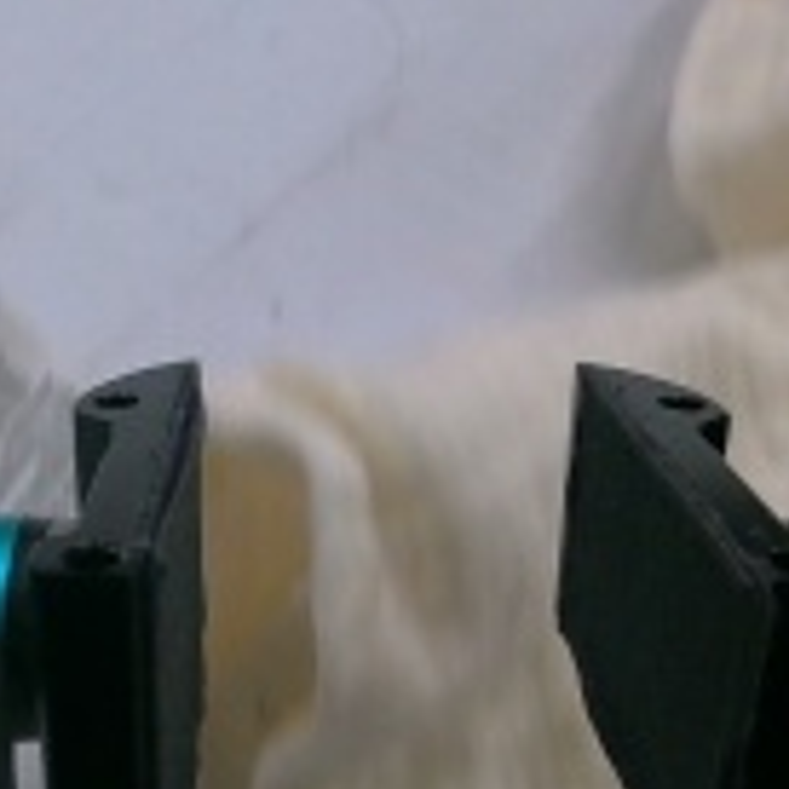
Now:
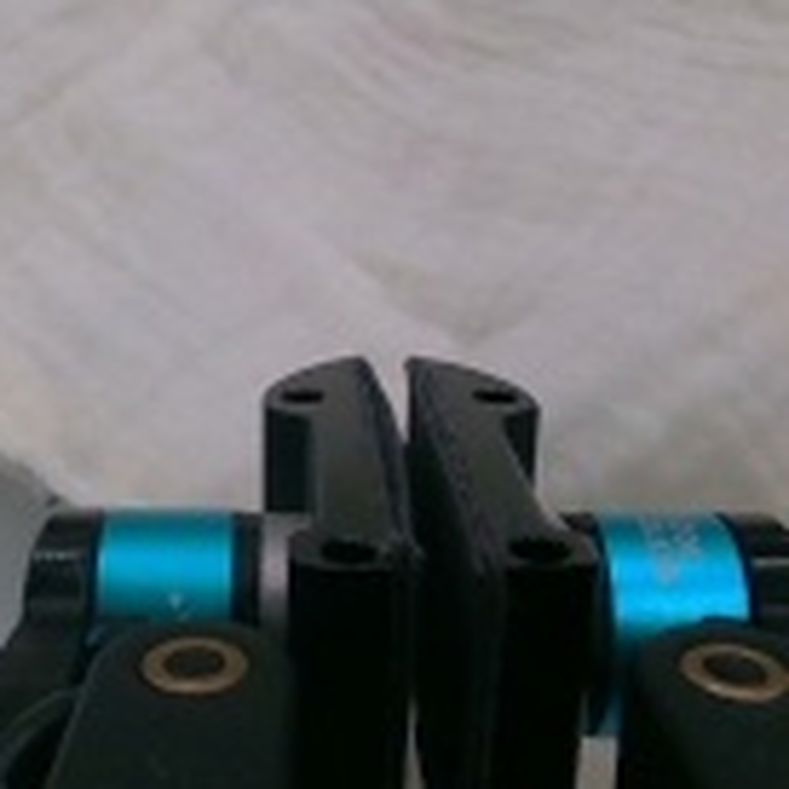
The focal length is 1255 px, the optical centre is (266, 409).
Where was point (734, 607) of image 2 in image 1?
on the gripper
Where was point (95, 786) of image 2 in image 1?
on the gripper
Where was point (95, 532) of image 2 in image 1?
on the gripper
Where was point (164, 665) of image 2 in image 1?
on the gripper
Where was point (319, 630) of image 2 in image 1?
on the gripper
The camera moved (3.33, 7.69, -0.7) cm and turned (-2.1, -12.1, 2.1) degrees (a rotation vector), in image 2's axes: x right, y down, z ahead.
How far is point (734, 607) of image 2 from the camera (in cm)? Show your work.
Match in image 1: it moves with the camera, so can't triangulate
Depth by eye ≈ 7.4 cm
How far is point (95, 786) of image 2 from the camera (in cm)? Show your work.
Match in image 1: it moves with the camera, so can't triangulate
Depth by eye ≈ 5.8 cm
